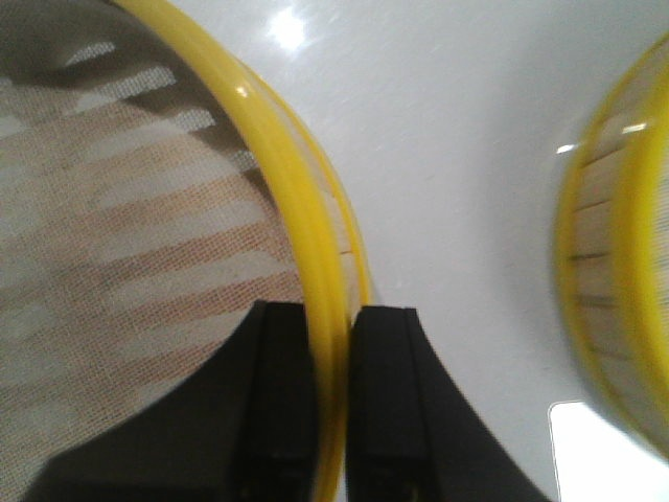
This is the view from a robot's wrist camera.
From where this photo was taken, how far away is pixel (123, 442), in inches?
2.7 in
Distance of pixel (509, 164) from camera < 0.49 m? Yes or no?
yes
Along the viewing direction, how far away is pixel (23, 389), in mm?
188 mm
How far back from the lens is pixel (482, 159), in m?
0.230 m
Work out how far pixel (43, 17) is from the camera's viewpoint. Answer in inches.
6.6 in
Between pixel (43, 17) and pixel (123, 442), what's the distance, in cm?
15.4 cm
